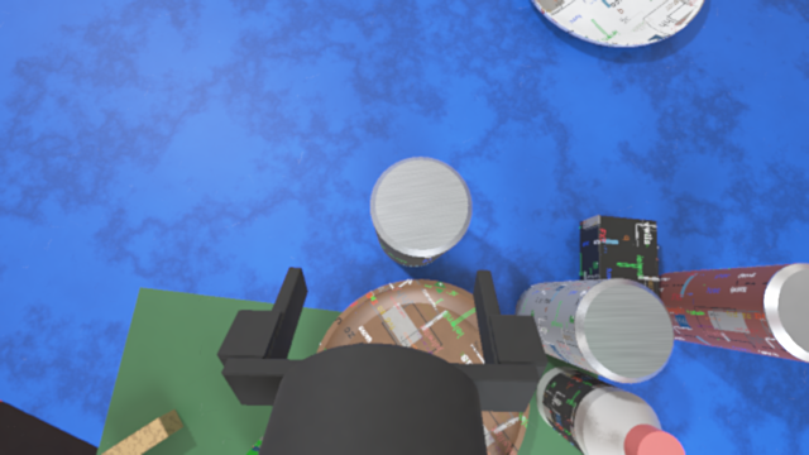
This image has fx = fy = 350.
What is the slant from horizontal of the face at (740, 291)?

90 degrees

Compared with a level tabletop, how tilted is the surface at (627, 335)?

0 degrees

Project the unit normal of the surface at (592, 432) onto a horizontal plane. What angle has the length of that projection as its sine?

56 degrees

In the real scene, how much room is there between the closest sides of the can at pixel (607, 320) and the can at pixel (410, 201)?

87 mm

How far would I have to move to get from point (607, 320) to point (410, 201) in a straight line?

151 mm

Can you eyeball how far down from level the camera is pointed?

79 degrees

